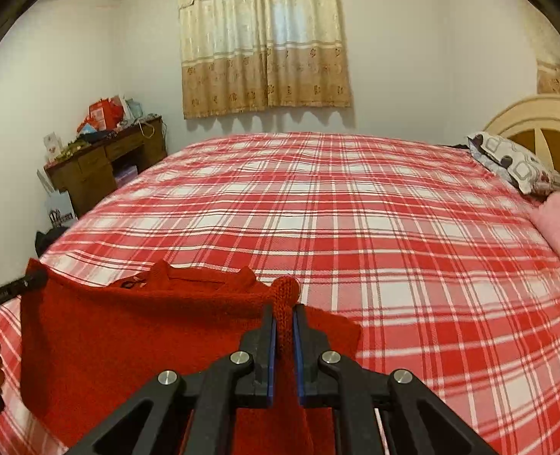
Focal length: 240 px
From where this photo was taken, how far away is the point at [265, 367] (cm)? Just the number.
7.0
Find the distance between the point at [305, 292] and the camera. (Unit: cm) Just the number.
29.3
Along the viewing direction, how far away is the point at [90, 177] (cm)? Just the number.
129.7
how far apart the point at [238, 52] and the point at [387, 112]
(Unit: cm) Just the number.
135.4
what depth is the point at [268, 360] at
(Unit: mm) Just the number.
73
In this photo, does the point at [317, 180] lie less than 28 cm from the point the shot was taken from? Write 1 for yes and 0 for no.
0
